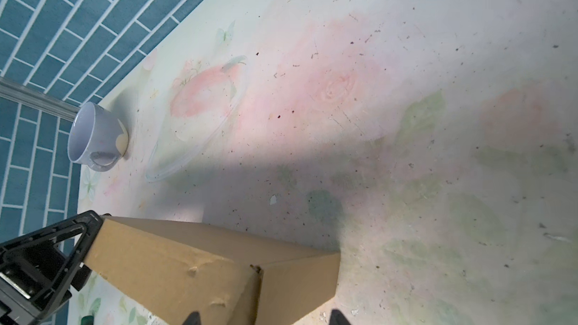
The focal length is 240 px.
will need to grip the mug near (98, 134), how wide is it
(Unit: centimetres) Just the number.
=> 13.1
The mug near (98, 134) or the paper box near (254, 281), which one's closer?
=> paper box
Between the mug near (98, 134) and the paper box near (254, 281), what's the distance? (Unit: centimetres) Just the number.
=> 47.6
